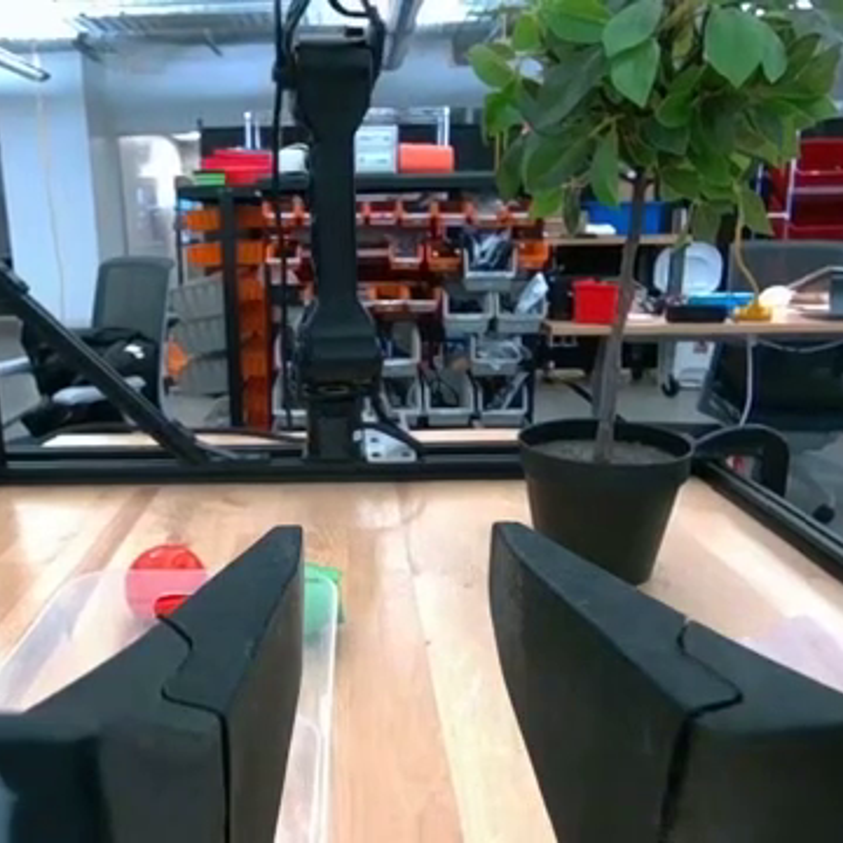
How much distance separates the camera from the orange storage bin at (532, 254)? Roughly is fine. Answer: 2220 mm from the camera.
